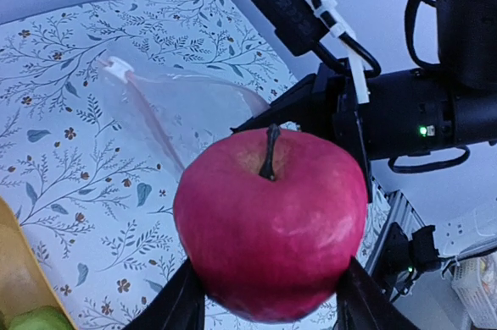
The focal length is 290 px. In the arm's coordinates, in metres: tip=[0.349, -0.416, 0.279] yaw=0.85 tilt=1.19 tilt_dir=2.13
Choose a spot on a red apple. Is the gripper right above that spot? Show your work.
Red apple: at (270, 234)
Where the gripper would land: (269, 269)
Error right in the image ~ -0.017 m
Error up in the image ~ 0.006 m
Image right, in the arm's axes = (cos(yaw), sin(yaw)) = (cos(0.85), sin(0.85)) = (0.660, 0.751)
Image up, in the arm's axes = (-sin(yaw), cos(yaw)) = (-0.751, 0.660)
Move = error right * image right + error up * image up = -0.017 * (0.660, 0.751) + 0.006 * (-0.751, 0.660) = (-0.016, -0.009) m
New position = tip + move = (0.349, -0.416) + (-0.016, -0.009) = (0.333, -0.425) m
Length of the move = sqrt((-0.016)**2 + (-0.009)**2) = 0.018 m
Lined up (within 0.02 m)? 0.018 < 0.02, so yes
